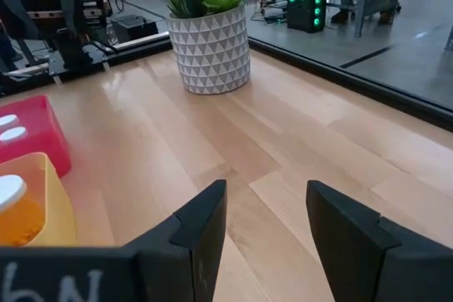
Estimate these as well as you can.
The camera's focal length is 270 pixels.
The lateral offset of the yellow bin at <32, 166> from the gripper fingertips is 21.6cm left.
The lateral offset of the large white cap at <7, 122> from the gripper fingertips is 29.7cm left.
The yellow bin at <32, 166> lies ahead of the gripper tips, along the gripper axis, by 14.7cm.
